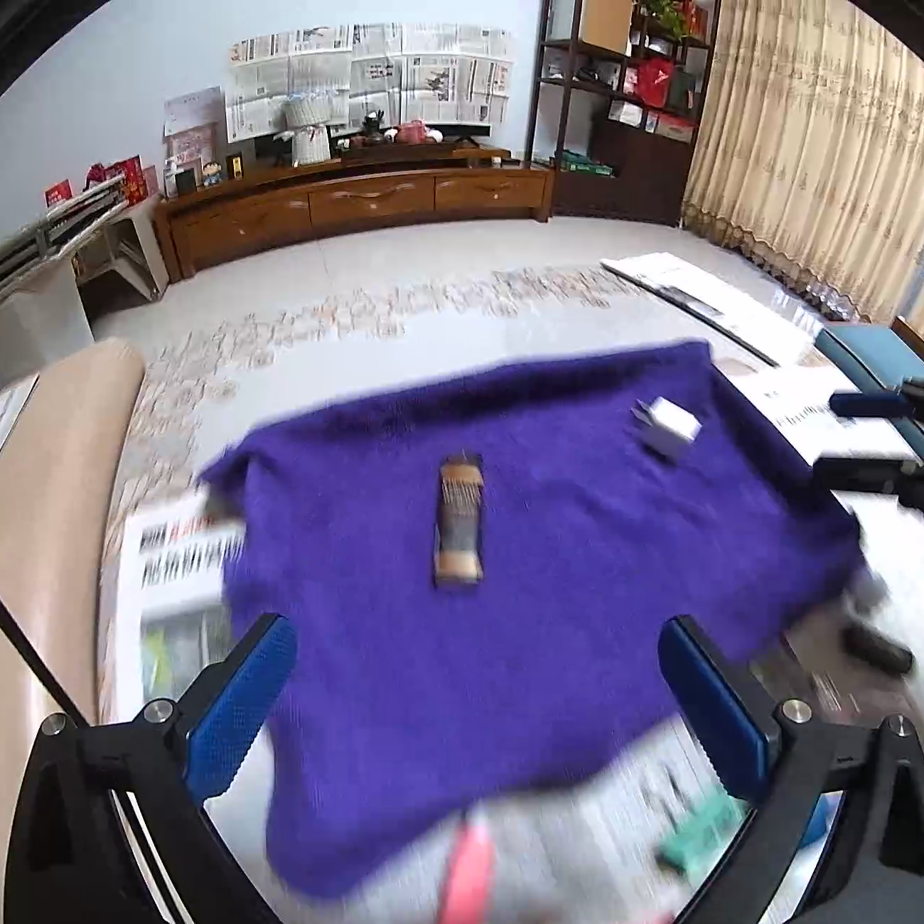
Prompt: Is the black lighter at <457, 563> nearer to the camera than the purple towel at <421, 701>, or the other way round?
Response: The purple towel

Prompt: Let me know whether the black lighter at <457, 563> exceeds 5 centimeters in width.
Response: No

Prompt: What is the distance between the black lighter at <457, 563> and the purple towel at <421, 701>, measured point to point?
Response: About 6.6 centimeters

